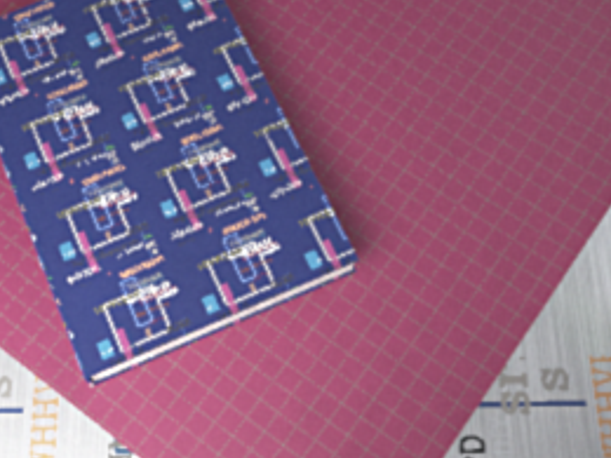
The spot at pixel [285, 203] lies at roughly 48.4 centimetres from the camera.
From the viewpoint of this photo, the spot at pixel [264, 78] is 50.9 centimetres away.
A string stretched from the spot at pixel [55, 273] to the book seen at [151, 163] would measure 7.6 centimetres.
